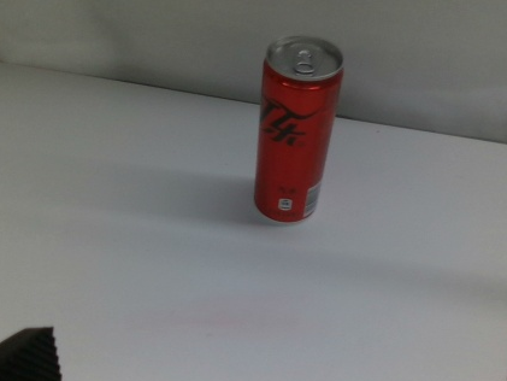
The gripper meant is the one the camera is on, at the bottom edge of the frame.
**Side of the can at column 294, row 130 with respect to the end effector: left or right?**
To bring the tool in line with the can at column 294, row 130, nudge it right.

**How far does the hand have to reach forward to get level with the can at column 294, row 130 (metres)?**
The approach depth from the fingertips to the can at column 294, row 130 is about 0.288 metres.

